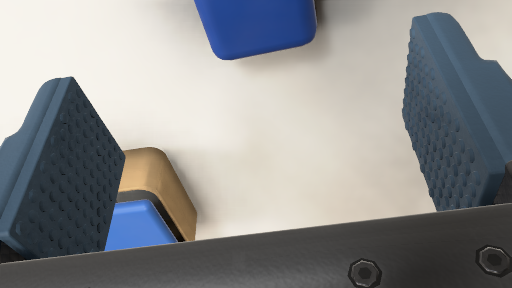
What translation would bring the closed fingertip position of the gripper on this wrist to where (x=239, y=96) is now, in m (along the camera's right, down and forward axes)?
(-0.007, -0.013, 0.112)

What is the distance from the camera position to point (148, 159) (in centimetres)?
26.7

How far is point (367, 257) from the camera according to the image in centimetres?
6.3

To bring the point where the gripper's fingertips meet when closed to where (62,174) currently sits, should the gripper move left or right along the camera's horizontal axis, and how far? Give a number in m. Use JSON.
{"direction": "left", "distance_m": 0.048}

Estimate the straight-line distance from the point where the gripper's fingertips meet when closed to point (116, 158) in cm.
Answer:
4.9

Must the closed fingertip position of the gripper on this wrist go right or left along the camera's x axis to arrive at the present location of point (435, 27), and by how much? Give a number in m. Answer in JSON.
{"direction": "right", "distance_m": 0.047}

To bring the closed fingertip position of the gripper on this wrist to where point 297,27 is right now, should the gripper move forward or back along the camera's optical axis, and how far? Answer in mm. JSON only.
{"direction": "forward", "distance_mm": 52}

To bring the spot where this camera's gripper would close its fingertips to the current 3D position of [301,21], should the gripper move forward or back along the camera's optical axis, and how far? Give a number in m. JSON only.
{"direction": "forward", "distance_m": 0.050}

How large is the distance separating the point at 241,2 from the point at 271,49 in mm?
27

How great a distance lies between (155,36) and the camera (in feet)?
0.695

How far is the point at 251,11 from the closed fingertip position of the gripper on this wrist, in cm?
6.1

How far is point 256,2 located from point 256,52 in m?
0.025

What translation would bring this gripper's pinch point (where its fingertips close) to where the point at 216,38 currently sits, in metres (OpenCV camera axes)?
(-0.015, -0.032, 0.056)

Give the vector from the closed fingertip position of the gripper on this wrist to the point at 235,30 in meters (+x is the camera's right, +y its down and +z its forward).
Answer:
(-0.006, -0.034, 0.052)

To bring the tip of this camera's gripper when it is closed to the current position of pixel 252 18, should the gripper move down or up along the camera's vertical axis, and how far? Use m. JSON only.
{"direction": "up", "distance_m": 0.038}

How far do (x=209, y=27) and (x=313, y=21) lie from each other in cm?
4.5

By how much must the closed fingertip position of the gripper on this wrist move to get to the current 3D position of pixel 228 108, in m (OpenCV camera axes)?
(-0.014, -0.006, 0.119)

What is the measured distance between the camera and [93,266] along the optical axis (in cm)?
7.0

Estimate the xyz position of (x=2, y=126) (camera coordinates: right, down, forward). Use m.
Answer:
(-0.154, -0.011, 0.257)

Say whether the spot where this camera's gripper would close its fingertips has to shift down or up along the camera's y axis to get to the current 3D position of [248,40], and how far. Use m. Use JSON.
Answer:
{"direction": "up", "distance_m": 0.031}
